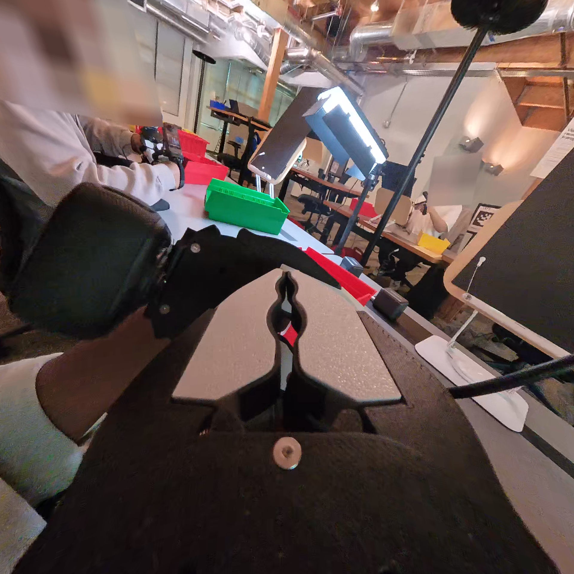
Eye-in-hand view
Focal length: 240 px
Out of the spot at pixel [496, 249] and the spot at pixel [324, 565], closest to the camera is the spot at pixel [324, 565].
In this photo, of the spot at pixel [271, 158] and the spot at pixel [176, 456], the one closer to the camera is the spot at pixel [176, 456].
Between the spot at pixel [61, 485] and the spot at pixel [465, 115], the nearer to the camera turns out to be the spot at pixel [61, 485].
From the viewpoint of this photo, the spot at pixel [544, 72] is 3.217 meters away.
